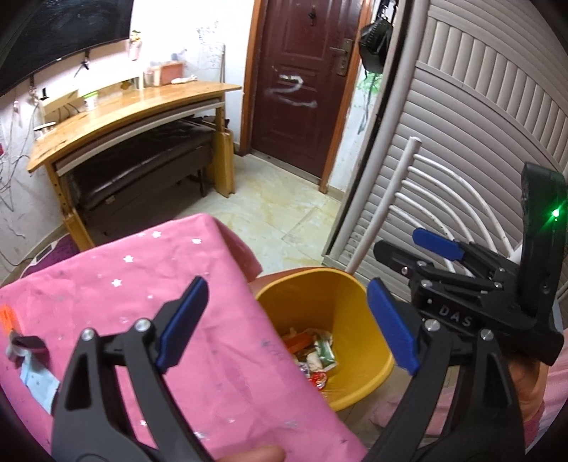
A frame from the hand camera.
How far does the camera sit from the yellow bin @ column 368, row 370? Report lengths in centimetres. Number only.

29.9

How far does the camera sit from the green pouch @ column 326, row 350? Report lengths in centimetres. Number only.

42.5

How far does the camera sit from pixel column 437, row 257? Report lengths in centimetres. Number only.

72.3

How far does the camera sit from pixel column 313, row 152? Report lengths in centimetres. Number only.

159.1

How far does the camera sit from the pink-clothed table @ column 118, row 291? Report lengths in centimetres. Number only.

17.0

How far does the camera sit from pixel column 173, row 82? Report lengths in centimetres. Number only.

104.8

